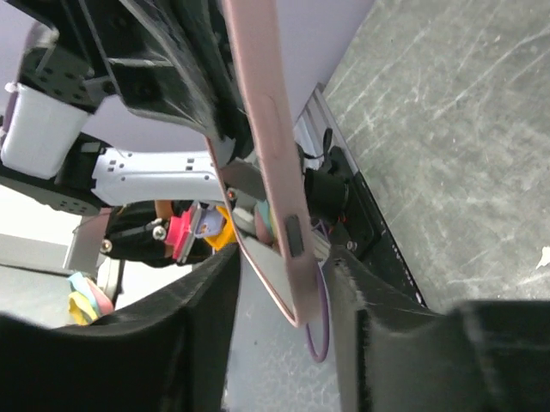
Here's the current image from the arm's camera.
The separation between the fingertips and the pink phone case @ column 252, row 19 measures 9.0 centimeters.
